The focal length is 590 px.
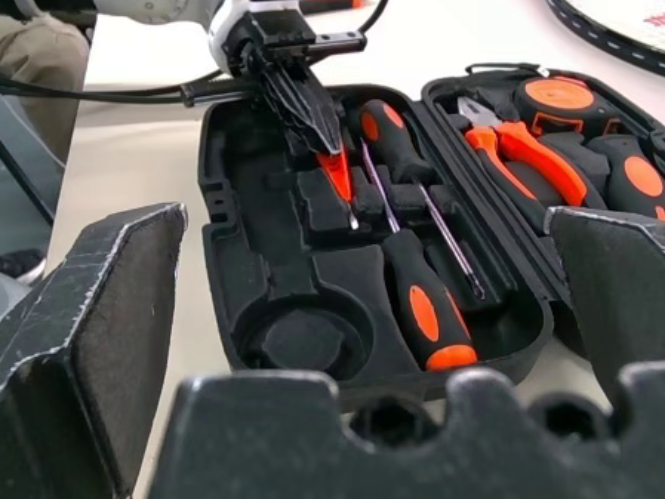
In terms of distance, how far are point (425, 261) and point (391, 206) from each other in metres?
0.037

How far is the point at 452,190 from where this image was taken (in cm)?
32.0

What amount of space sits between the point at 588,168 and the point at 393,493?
330mm

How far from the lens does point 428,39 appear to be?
1.803ft

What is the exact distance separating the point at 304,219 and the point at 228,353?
0.100 metres

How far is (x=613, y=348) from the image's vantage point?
0.083m

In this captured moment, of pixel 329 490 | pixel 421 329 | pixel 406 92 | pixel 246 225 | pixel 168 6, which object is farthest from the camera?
pixel 406 92

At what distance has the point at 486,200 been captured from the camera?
31.0 centimetres

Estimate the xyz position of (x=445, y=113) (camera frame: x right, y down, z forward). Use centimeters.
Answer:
(7.2, -8.8, 36.9)

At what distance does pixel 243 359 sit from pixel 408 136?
0.599ft

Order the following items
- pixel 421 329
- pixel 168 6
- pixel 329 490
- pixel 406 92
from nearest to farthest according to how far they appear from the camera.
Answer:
pixel 329 490
pixel 421 329
pixel 168 6
pixel 406 92

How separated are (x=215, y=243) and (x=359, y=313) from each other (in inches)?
3.06

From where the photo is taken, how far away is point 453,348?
238mm

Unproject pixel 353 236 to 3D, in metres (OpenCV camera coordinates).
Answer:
(0.011, -0.007, 0.303)

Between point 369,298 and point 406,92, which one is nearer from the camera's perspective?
point 369,298

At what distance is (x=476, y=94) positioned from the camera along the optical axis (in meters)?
0.410

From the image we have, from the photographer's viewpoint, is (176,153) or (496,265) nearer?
(496,265)

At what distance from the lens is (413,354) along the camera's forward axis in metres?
0.243

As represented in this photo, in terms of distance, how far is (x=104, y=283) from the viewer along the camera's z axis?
0.220 ft

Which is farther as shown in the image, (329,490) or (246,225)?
(246,225)

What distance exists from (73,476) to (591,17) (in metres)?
0.668

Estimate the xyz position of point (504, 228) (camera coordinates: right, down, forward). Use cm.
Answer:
(8.6, -1.1, 29.3)

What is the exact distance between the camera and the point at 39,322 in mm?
62
